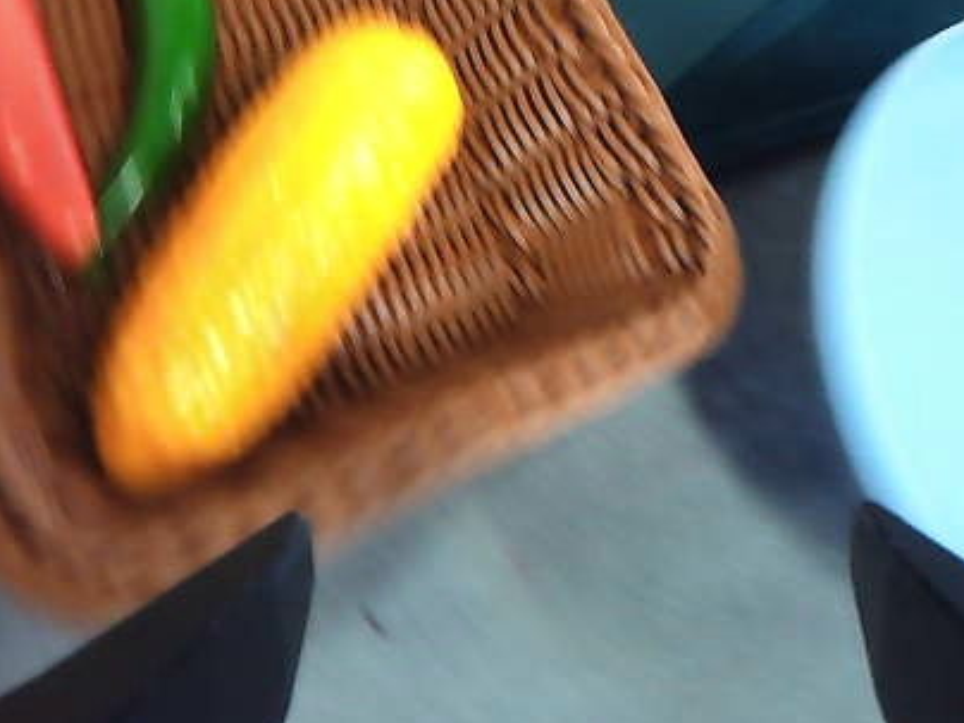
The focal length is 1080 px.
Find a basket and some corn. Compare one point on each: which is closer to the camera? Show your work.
Basket: at (564, 275), depth ≈ 32.4 cm
Corn: at (306, 199), depth ≈ 26.0 cm
Compare the depths: 26.0 < 32.4
Answer: corn
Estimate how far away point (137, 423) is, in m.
0.234
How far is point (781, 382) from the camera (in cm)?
36.8
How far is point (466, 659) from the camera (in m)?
0.292
